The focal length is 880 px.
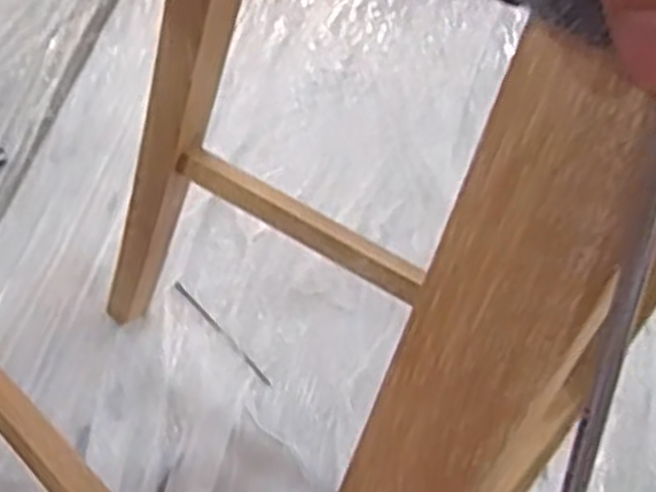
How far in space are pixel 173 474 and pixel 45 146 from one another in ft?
1.466

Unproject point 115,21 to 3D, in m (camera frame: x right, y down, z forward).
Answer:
(-0.285, -0.299, 1.173)

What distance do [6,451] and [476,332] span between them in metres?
0.721

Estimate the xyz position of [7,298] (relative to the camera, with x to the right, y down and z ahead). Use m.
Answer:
(-0.347, 0.057, 0.923)

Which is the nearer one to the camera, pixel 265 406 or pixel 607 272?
pixel 607 272

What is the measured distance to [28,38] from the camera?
3.687 feet

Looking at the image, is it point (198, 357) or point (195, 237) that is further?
point (195, 237)

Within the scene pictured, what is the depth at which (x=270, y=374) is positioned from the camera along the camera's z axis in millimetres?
903

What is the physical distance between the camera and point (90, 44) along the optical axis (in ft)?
3.770

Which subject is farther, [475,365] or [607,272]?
[475,365]

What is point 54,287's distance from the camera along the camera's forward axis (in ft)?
3.065

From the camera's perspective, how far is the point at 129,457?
2.742 feet

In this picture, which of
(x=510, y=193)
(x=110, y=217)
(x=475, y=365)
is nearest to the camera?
(x=510, y=193)

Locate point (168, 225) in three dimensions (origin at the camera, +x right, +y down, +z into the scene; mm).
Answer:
(-150, -19, 812)

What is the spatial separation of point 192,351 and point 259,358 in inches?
2.80

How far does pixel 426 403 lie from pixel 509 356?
0.114 ft

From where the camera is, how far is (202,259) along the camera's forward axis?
0.977 meters

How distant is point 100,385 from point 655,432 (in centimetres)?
55.7

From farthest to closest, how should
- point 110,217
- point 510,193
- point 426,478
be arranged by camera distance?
point 110,217
point 426,478
point 510,193

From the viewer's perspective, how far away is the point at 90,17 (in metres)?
1.169

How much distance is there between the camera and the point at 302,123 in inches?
42.55

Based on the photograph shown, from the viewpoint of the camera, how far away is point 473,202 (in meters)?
0.221
